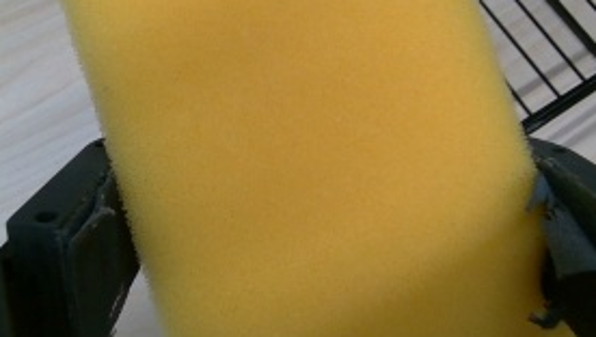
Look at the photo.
Query: Would pixel 96,16 be more than 7.1 inches from the camera in this shot? (Y/N)
Result: N
Query: Estimate the distance between the camera and pixel 273,258. [inches] Use a full sentence.
Result: The z-distance from the camera to pixel 273,258 is 3.0 inches.
Query: Which is farther out, pixel 128,305 or pixel 74,258? Use a full sentence.
Result: Checking pixel 128,305 against pixel 74,258, the farther from the camera turns out to be pixel 128,305.
Query: Which of pixel 68,154 and pixel 378,46 is the camera farther from? Use a full sentence.
Result: As for pixel 68,154 and pixel 378,46, the farther away is pixel 68,154.
Query: How far is pixel 48,61 from me, looking through this camera? [inches] Use a full sentence.
Result: The distance from the camera to pixel 48,61 is 8.8 inches.
Query: How far from pixel 48,61 is pixel 96,16? [inches] Use a full sentence.
Result: A string stretched from pixel 96,16 to pixel 48,61 would measure 7.0 inches.
